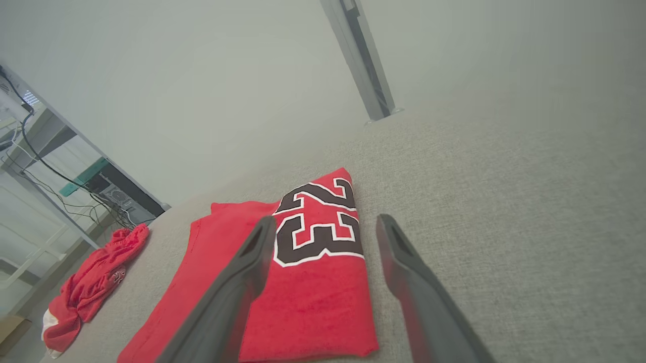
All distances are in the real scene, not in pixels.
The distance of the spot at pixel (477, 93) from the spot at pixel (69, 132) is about 157 cm.
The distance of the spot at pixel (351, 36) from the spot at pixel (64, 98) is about 94 cm.
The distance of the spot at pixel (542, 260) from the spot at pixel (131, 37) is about 91 cm.
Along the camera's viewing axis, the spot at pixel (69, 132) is 109 cm out.
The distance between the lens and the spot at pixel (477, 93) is 29 cm.
